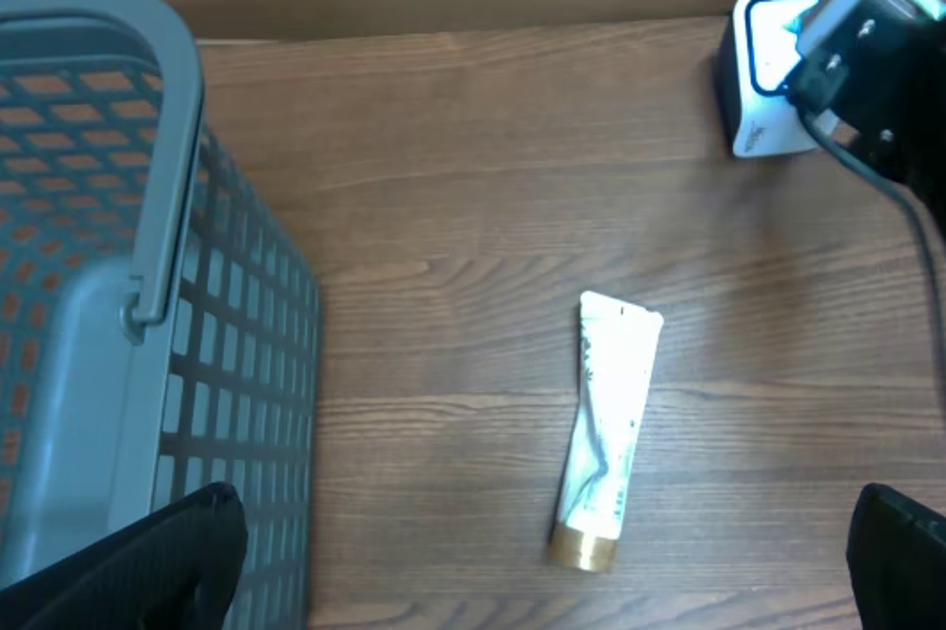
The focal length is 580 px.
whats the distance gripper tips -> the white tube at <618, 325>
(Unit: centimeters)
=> Approximately 38.2 centimeters.
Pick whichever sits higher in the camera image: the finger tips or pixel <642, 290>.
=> Pixel <642, 290>.
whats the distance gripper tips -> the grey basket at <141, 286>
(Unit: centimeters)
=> Approximately 21.2 centimeters.
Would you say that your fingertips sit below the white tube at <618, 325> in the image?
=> Yes.
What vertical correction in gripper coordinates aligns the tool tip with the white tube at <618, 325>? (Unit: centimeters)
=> 14.4 centimeters down.
